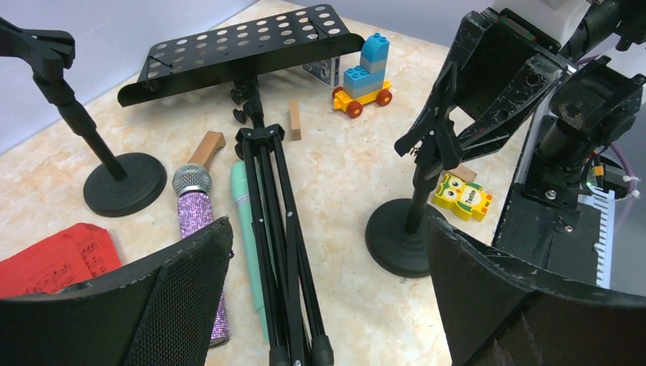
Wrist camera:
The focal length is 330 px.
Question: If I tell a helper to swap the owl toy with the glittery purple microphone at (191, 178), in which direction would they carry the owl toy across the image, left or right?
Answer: Left

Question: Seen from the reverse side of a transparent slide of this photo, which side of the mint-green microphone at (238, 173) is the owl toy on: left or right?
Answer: Left

